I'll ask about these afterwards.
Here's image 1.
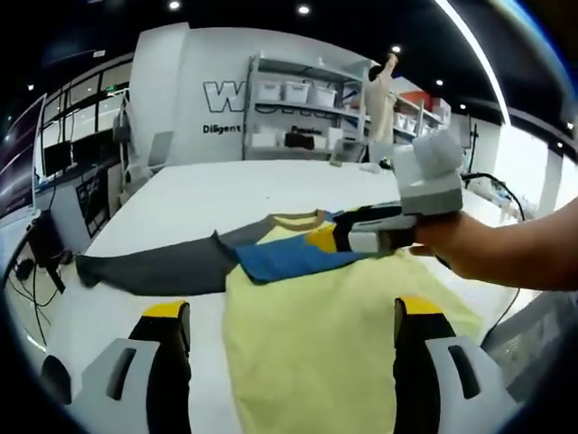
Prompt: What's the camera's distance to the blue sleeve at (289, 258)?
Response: Roughly 30.5 cm.

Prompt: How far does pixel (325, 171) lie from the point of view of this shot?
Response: Roughly 94.4 cm.

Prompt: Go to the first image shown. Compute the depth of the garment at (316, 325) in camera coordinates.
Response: Roughly 20.1 cm.

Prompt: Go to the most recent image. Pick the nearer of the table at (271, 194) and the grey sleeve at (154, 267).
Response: The grey sleeve.

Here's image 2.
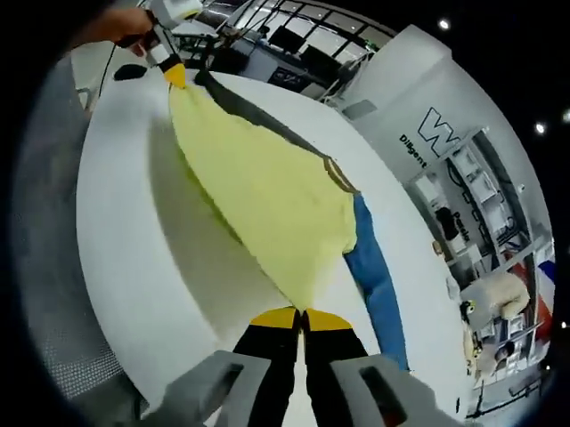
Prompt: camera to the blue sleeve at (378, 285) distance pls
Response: Roughly 32.0 cm.

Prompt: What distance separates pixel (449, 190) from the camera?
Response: Roughly 183.0 cm.

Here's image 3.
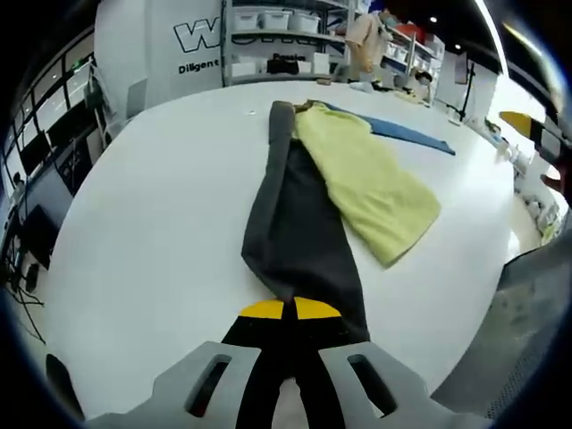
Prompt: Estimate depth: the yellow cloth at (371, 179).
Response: Roughly 22.1 cm.

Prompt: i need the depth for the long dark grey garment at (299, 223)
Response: Roughly 16.7 cm.

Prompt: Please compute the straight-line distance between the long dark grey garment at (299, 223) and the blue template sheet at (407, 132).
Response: Roughly 45.3 cm.

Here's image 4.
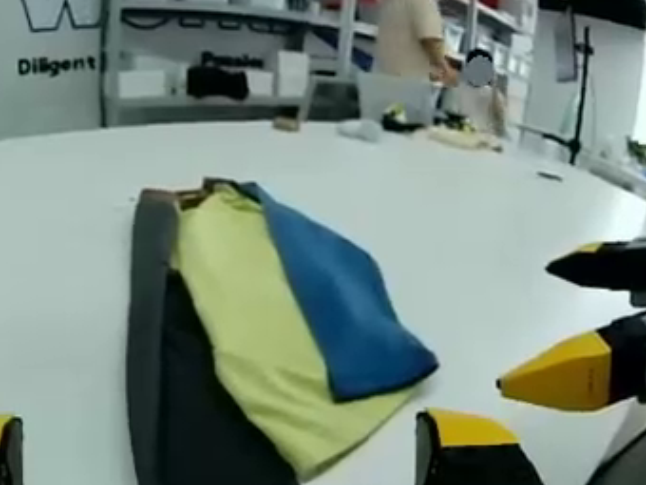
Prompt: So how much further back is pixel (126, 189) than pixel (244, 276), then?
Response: Roughly 20.1 cm.

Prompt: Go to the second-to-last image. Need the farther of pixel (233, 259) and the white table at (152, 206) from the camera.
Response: The white table at (152, 206).

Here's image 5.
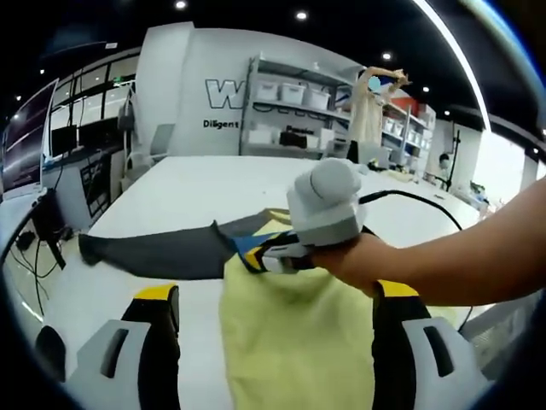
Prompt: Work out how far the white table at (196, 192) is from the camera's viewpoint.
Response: Roughly 50.6 cm.

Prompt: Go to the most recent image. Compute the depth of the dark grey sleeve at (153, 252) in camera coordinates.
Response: Roughly 25.3 cm.

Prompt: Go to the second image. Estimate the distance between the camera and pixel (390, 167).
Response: Roughly 229.6 cm.

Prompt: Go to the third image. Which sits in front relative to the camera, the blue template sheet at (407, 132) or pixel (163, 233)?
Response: Pixel (163, 233).

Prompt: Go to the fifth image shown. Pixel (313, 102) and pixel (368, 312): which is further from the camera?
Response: Pixel (313, 102).

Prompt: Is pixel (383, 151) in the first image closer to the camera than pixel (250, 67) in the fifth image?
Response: Yes.

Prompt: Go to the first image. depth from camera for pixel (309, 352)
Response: Roughly 16.9 cm.

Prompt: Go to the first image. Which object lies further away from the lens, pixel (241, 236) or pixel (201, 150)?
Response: Pixel (201, 150).

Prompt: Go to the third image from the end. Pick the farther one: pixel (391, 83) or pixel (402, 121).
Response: Pixel (391, 83).

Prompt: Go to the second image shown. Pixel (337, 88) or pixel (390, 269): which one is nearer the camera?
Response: Pixel (390, 269).

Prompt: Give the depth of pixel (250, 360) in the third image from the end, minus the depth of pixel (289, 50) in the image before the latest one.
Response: -284.2 cm.

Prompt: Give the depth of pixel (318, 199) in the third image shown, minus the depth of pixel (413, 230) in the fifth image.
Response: -24.3 cm.

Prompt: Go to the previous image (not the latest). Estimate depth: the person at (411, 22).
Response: Roughly 176.2 cm.

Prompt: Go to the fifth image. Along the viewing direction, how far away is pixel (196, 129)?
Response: Roughly 225.8 cm.

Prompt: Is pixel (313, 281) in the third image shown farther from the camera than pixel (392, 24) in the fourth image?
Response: No.

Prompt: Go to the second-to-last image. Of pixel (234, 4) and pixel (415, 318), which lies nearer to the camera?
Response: Pixel (415, 318).

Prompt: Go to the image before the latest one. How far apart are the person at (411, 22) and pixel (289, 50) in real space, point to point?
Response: Roughly 138.9 cm.

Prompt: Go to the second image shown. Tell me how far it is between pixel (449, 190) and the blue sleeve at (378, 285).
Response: Roughly 245.0 cm.

